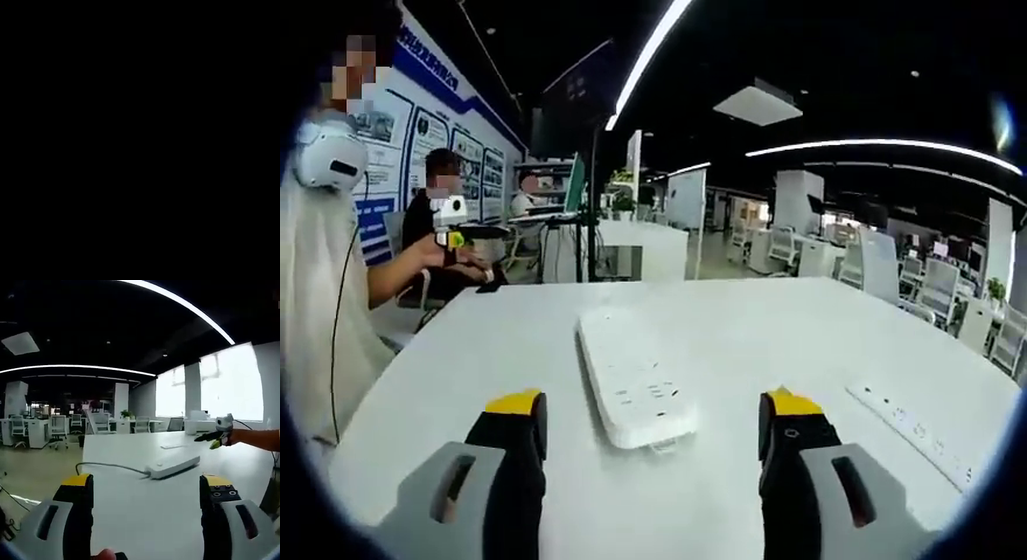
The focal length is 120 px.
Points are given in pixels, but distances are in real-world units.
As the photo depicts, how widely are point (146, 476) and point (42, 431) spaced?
3581mm

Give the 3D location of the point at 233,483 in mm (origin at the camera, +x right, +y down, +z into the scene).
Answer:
(273, 189, 248)

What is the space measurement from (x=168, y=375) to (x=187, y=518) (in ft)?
15.486

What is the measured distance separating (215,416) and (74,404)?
5764 millimetres

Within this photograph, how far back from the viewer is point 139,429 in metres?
3.521

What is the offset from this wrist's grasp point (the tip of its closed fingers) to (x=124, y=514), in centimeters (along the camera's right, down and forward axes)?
(-3.3, 13.1, 5.7)

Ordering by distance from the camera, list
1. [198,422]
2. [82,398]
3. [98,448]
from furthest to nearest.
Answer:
[82,398] > [198,422] > [98,448]

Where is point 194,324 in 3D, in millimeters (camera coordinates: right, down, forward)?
(1081, -1924, 1701)

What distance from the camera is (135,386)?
683.5cm

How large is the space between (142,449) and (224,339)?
10.008 ft

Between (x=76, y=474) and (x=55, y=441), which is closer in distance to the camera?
(x=76, y=474)

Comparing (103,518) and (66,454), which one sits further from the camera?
(66,454)

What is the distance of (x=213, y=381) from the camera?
2635mm

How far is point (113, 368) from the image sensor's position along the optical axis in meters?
3.921

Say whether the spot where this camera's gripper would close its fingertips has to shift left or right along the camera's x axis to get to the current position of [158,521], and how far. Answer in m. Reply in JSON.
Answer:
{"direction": "right", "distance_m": 0.030}

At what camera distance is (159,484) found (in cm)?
30.6

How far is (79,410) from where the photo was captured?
5.472 metres

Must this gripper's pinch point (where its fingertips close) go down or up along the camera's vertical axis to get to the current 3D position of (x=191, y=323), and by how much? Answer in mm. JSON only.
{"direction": "up", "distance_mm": 1972}

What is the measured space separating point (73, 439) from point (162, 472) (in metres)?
4.538

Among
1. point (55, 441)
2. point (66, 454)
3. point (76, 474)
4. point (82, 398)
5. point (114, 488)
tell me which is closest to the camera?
point (114, 488)

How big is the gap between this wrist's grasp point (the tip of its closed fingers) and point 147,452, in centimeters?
50.5

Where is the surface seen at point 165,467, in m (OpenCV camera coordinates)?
(0.078, 0.143, 0.350)

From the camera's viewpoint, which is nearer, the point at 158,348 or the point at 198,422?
the point at 198,422

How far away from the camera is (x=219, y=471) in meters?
0.345

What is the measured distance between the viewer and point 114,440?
2.948ft

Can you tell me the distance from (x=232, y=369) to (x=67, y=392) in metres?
6.437

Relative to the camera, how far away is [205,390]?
2.916 meters
